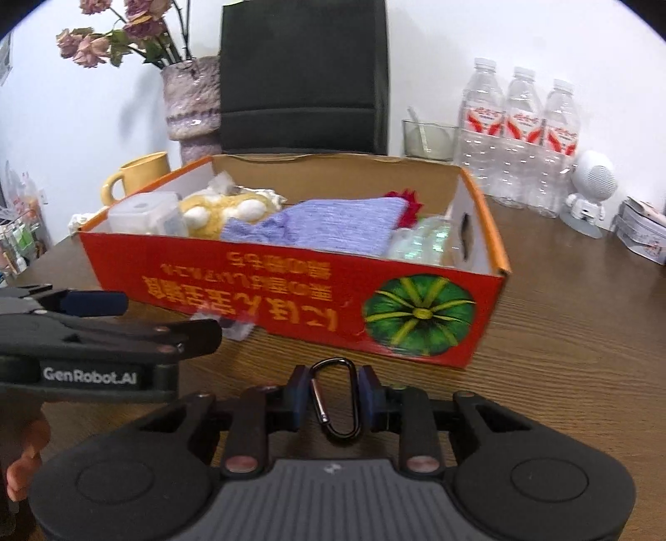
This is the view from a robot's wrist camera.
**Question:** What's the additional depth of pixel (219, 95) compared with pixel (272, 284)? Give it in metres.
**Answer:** 0.216 m farther.

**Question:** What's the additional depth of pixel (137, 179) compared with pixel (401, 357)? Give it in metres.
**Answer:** 0.236 m farther.

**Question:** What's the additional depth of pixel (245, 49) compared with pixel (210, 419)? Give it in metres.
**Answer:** 0.260 m farther.

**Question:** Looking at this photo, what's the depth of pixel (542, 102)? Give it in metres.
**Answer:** Around 0.319 m.

